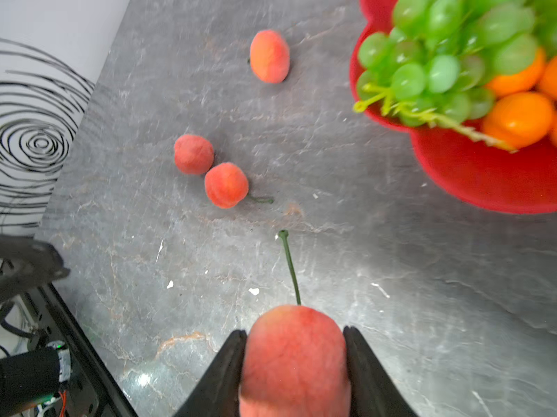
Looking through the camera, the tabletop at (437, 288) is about 16 cm away.
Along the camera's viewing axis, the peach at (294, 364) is 7 cm out.
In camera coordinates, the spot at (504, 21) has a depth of 11 cm.
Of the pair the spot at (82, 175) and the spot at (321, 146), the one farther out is the spot at (82, 175).
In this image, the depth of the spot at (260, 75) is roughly 24 cm.
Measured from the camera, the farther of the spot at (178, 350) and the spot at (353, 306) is the spot at (178, 350).
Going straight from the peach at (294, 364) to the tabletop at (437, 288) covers 14 cm.
